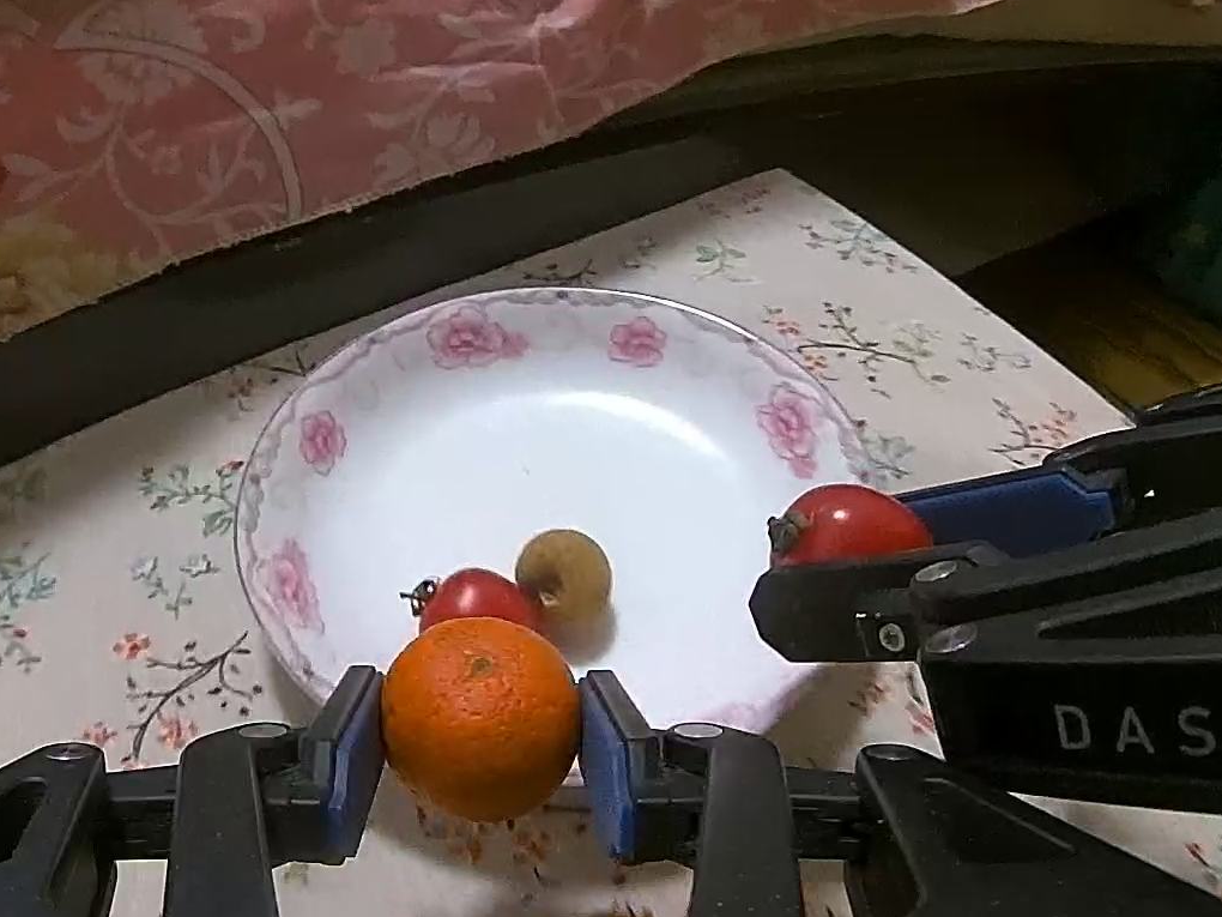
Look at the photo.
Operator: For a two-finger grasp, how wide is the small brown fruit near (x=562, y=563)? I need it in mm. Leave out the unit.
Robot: 21
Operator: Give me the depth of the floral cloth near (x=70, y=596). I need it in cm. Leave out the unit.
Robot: 25.8
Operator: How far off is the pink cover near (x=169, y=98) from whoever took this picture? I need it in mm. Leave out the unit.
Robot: 265
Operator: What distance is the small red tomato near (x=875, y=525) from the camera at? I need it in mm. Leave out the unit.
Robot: 147
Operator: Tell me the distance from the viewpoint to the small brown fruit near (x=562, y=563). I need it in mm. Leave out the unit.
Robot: 226
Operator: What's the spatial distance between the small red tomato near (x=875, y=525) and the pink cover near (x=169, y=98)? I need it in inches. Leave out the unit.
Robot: 9.8
